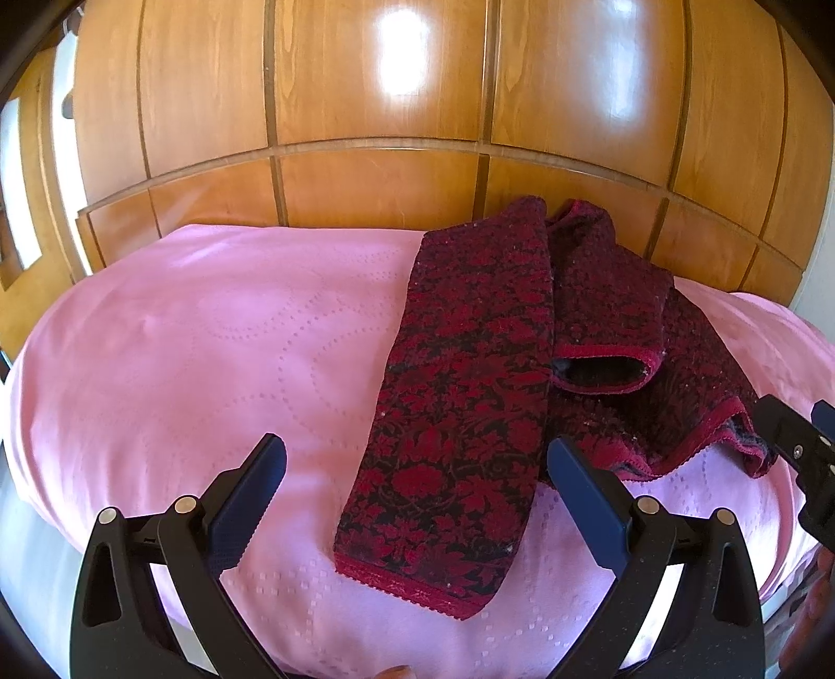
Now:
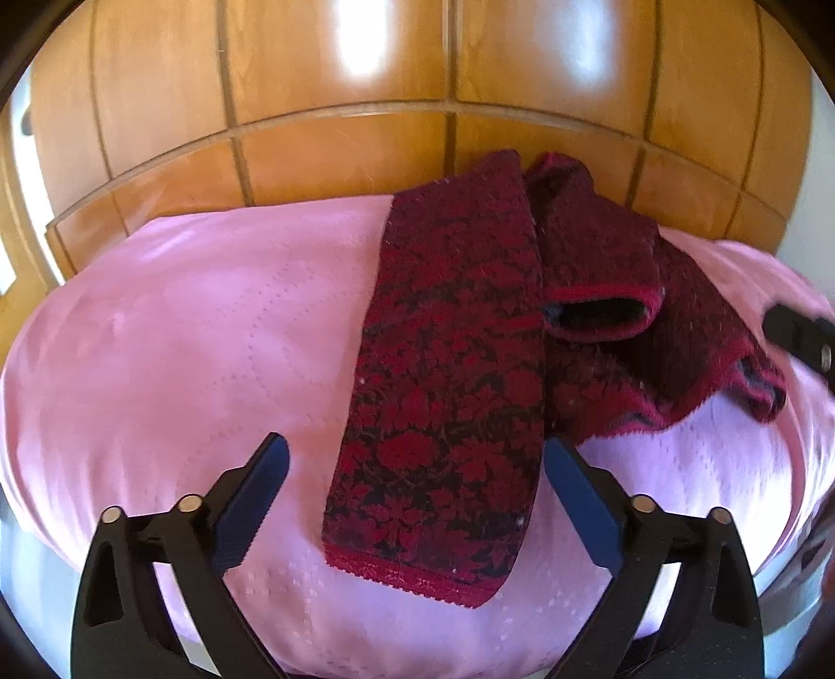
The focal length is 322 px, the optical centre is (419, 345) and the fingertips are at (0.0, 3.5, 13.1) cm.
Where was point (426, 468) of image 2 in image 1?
[434, 497]
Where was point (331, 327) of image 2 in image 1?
[357, 360]
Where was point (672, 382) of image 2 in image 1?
[664, 436]
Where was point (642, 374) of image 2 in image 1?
[636, 428]
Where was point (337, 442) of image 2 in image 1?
[356, 466]
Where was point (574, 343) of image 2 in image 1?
[578, 395]
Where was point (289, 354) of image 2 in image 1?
[317, 381]
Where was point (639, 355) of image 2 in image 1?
[635, 410]
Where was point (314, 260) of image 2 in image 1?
[344, 292]
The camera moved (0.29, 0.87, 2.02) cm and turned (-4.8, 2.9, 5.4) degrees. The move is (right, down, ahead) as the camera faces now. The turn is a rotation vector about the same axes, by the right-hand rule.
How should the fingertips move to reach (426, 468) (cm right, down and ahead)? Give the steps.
Match in image 1: (434, 497)
Lens distortion: small
Corrected for the turn = (434, 497) rotated by (4.8, -2.9, -5.4) degrees = (430, 464)
Disparity in x = 430 − 426 = 4 px, too small to triangulate
Estimated depth ≈ 12.8 cm
Right of the camera ≈ 0.3 cm
Down from the camera ≈ 5.1 cm
Offset = (right, down, depth) − fingertips = (0.3, 5.1, 12.8) − (0.0, 3.5, 13.1) = (0.3, 1.6, -0.3) cm
Between the fingers? maybe
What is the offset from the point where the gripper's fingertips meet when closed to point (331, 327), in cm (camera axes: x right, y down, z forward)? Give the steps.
Match in image 1: (357, 360)
Lens distortion: small
Corrected for the turn = (357, 360) rotated by (4.8, -2.9, -5.4) degrees = (340, 340)
Disparity in y = 340 − 327 = 13 px
Pixels from centre = 340 − 345 = -5 px
Depth = (focal length × move down − pixels from centre × move ahead) ÷ disparity = (322 × 0.87 − (-5) × 2.02) ÷ 13 = (280.14 − (-10.1)) ÷ 13 = 290.24 ÷ 13 = 22.3 cm
Right of the camera ≈ -6.3 cm
Down from the camera ≈ -1.3 cm
Offset = (right, down, depth) − fingertips = (-6.3, -1.3, 22.3) − (0.0, 3.5, 13.1) = (-6.3, -4.8, 9.2) cm
Between the fingers? no
